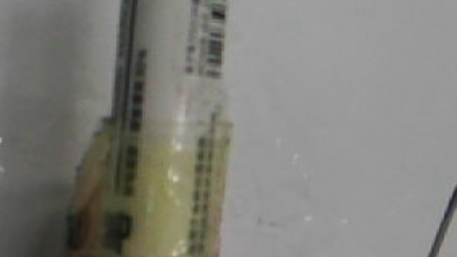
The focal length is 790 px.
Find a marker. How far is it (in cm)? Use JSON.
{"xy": [152, 175], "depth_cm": 9.9}
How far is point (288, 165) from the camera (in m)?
0.161
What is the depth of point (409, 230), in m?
0.172
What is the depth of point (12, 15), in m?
0.143
